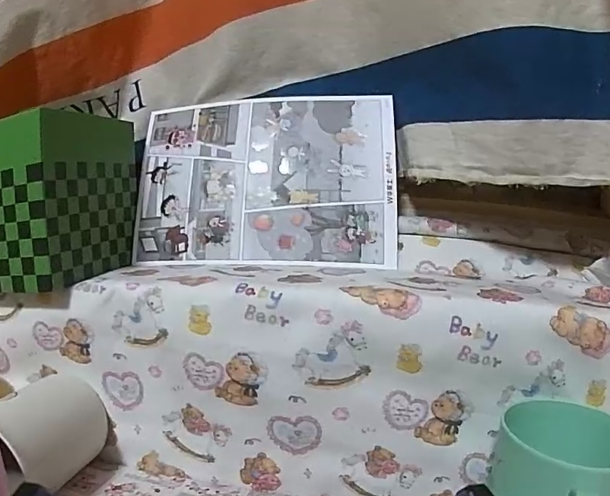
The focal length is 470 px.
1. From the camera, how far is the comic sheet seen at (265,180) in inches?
About 15.3in
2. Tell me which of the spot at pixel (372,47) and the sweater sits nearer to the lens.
Not in frame
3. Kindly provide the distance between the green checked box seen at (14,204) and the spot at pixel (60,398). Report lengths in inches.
About 5.6in
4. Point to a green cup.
(567,471)
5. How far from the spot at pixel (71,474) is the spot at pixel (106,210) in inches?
About 8.1in
